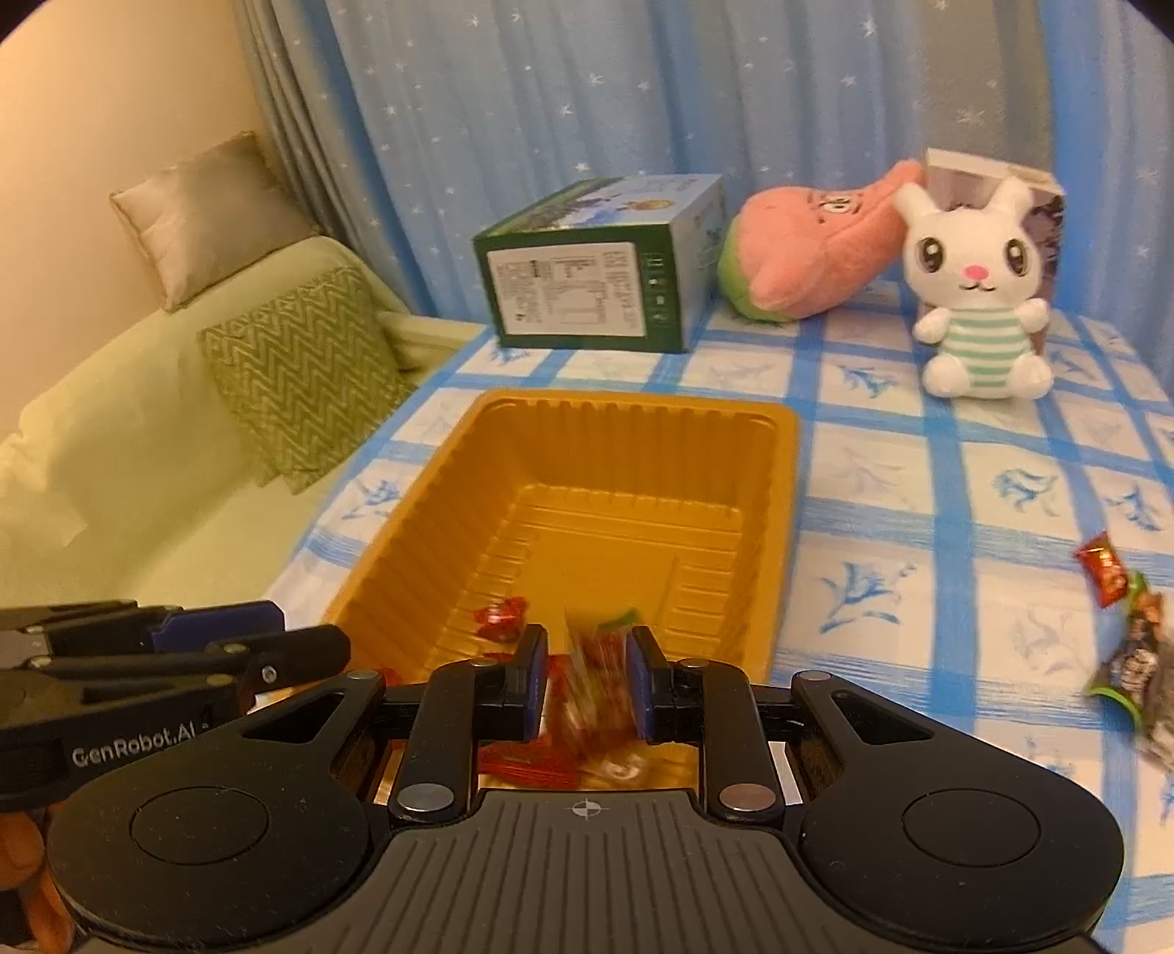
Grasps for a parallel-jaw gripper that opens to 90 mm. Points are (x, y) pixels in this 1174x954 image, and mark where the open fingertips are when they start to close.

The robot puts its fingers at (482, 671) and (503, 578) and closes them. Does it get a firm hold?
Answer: Yes

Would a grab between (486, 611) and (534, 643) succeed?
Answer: Yes

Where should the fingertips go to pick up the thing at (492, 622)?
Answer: [[473, 619], [539, 618]]

